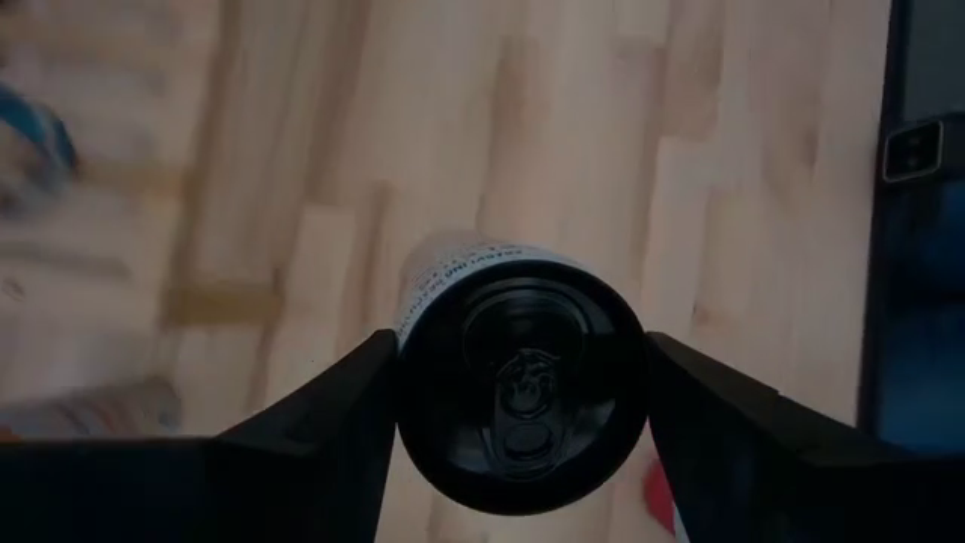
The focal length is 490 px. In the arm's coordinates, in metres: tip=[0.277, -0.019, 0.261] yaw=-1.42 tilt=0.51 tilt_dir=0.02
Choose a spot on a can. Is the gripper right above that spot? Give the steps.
Can: at (520, 400)
Where the gripper would land: (531, 361)
Offset right in the picture ≈ -0.005 m
Offset up in the picture ≈ -0.007 m
Picture right, in the arm's axes = (cos(yaw), sin(yaw)) = (cos(-1.42), sin(-1.42)) = (0.150, -0.989)
Picture up, in the arm's axes = (-sin(yaw), cos(yaw)) = (0.989, 0.150)
Move = offset right × picture right + offset up × picture up = -0.005 × (0.150, -0.989) + (-0.007) × (0.989, 0.150) = (-0.008, 0.004) m
New position = tip + move = (0.277, -0.019) + (-0.008, 0.004) = (0.269, -0.015) m
Length of the move = √((-0.008)² + 0.004²) = 0.009 m
Lined up (within 0.02 m)? 0.009 < 0.02, so yes
